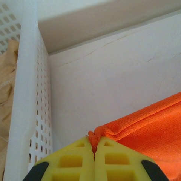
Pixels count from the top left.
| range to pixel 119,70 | 8.1 in |
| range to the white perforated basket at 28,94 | 3.8 in |
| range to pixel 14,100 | 3.8 in |
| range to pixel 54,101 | 8.5 in |
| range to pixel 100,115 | 7.3 in |
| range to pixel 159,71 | 7.4 in |
